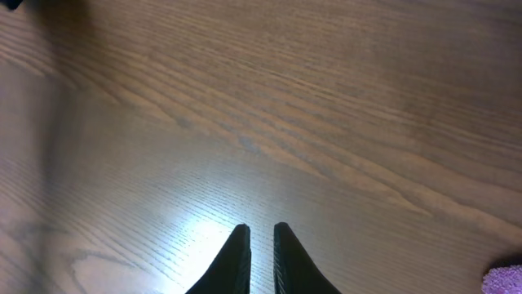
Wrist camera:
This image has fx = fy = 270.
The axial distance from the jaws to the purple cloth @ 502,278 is 9 centimetres.
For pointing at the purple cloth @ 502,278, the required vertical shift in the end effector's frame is down.
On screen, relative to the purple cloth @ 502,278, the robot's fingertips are higher.
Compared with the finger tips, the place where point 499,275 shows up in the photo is lower.
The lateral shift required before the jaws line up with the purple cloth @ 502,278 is 21 centimetres right.
